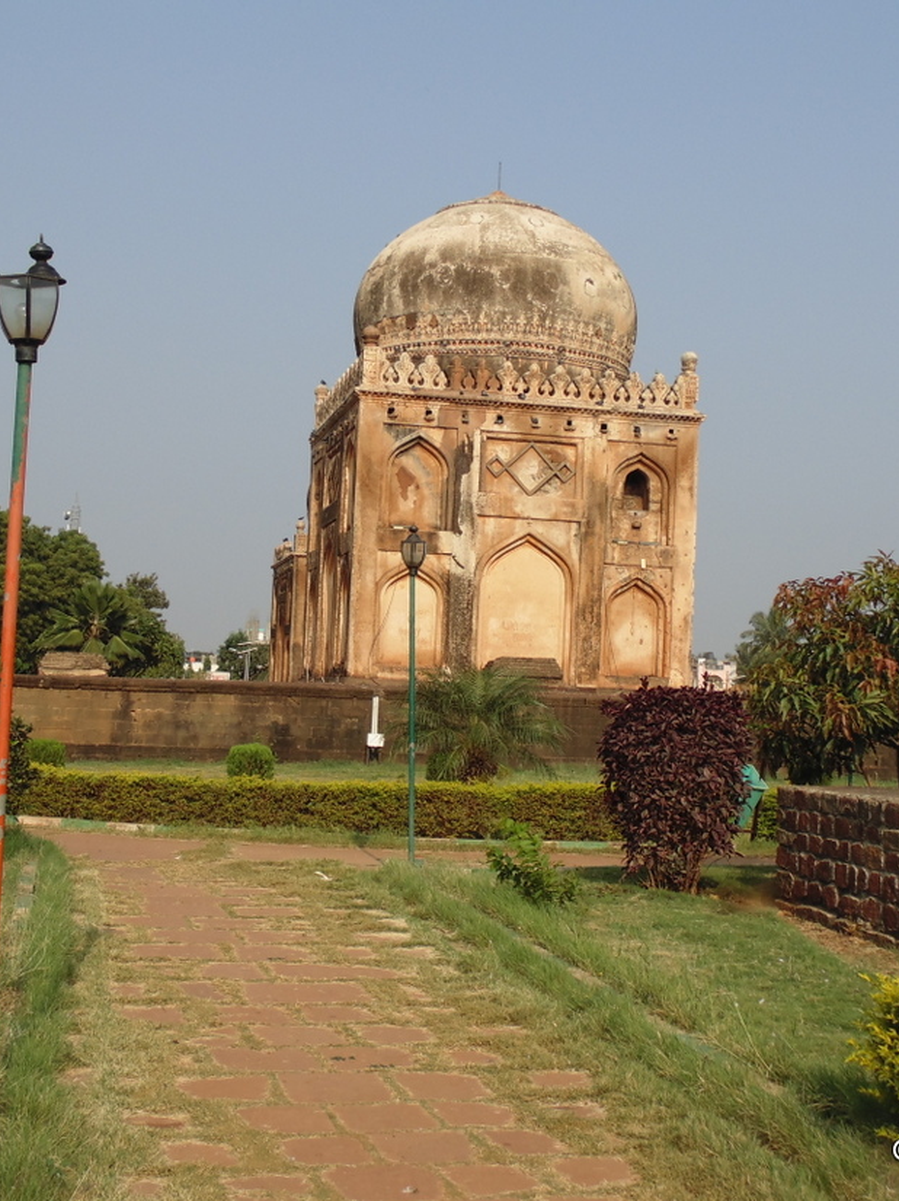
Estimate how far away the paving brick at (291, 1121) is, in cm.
512.5
